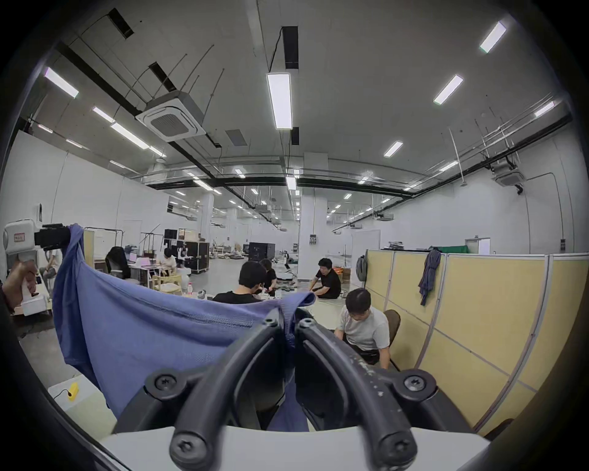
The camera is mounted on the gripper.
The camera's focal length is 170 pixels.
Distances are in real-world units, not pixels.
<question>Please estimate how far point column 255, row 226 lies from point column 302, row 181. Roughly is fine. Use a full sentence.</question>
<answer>Point column 255, row 226 and point column 302, row 181 are 12 ft apart.</answer>
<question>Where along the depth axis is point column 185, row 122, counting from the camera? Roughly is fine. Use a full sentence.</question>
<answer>Relative to the camera, point column 185, row 122 sits at a depth of 7 ft.</answer>
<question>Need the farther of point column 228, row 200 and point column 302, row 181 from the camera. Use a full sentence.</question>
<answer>Of the pair point column 228, row 200 and point column 302, row 181, the one farther out is point column 228, row 200.</answer>
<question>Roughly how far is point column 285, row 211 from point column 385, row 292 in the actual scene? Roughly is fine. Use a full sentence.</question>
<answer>The direct distance between point column 285, row 211 and point column 385, row 292 works out to 22 ft.</answer>
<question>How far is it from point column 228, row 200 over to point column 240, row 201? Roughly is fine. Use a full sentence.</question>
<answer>Measured point to point, point column 228, row 200 and point column 240, row 201 are 2 ft apart.</answer>
